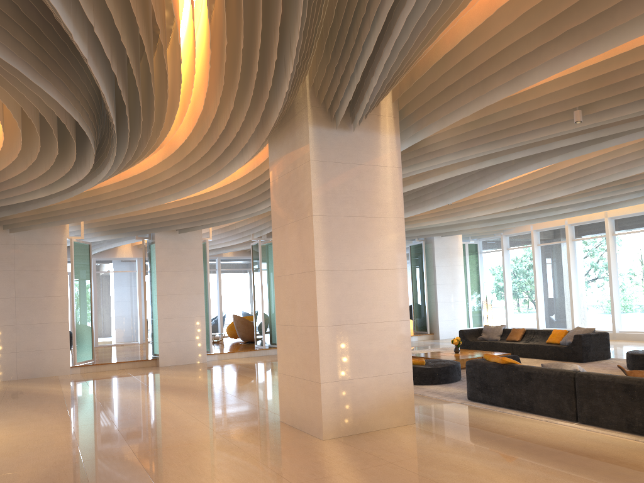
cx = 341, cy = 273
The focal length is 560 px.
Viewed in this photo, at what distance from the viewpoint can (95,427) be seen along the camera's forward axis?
7.43 m

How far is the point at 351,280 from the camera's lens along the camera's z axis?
21.1 feet

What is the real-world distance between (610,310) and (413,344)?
19.2 ft

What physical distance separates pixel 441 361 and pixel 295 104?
546 centimetres

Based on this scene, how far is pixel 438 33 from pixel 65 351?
12.3 metres

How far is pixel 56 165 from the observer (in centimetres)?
860

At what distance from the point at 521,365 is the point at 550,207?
7.58 m

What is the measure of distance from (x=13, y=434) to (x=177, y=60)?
17.0ft

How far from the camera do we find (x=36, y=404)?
951 centimetres

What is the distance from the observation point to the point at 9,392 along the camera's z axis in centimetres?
1113

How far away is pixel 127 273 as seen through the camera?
21.6 meters

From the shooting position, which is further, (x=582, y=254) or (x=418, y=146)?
(x=582, y=254)

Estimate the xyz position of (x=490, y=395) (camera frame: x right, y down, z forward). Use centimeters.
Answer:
(200, 164, 750)

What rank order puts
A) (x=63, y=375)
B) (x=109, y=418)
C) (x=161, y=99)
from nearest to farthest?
(x=161, y=99) → (x=109, y=418) → (x=63, y=375)

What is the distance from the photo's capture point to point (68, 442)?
21.8 ft

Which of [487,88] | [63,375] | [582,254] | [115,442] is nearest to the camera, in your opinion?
[487,88]

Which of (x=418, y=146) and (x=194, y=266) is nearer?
(x=418, y=146)

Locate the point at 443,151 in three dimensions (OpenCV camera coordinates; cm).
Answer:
(150, -180, 821)

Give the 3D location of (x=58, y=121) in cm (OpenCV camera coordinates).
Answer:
(-430, -231, 849)

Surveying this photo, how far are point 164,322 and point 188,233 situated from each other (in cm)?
248

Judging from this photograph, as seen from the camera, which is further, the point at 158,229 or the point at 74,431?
the point at 158,229

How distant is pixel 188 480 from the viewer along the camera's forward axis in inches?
196

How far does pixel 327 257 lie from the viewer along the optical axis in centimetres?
632
